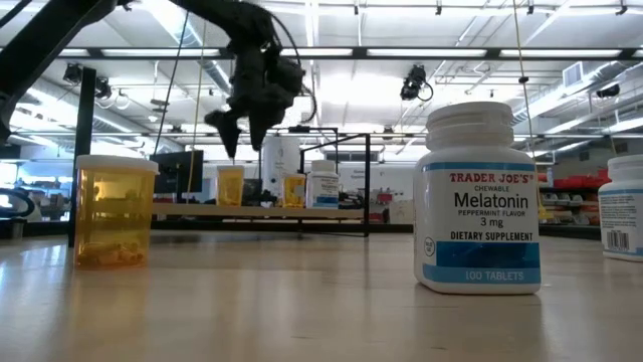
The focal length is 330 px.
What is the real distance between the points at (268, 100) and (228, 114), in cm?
10.5
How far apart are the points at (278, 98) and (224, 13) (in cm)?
19.1
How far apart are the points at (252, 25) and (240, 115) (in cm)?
16.1
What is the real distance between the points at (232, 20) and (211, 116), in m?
0.172
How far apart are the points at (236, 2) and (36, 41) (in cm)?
30.4
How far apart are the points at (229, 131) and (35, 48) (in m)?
0.278
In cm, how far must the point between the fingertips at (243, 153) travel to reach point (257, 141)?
3.9
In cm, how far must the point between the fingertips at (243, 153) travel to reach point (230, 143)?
4.1
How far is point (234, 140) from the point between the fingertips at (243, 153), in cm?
4.9
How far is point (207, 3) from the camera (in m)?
0.556
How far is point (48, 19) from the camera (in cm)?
42.9
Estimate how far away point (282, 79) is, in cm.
63.6
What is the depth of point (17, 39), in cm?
40.9
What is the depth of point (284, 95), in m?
0.539
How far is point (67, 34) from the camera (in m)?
0.450
